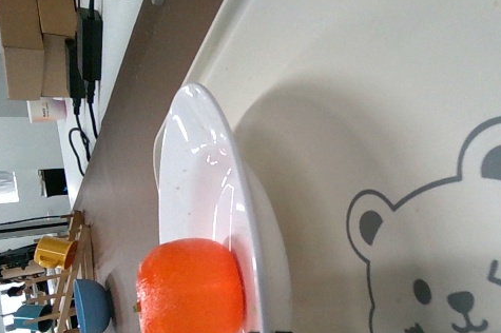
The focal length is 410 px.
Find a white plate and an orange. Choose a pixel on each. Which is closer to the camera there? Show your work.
White plate: at (210, 199), depth ≈ 27.2 cm
Orange: at (189, 283), depth ≈ 23.0 cm
Compare the depths: 23.0 < 27.2
Answer: orange
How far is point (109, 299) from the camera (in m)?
0.863
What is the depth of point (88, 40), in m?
0.675
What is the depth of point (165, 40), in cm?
40.4
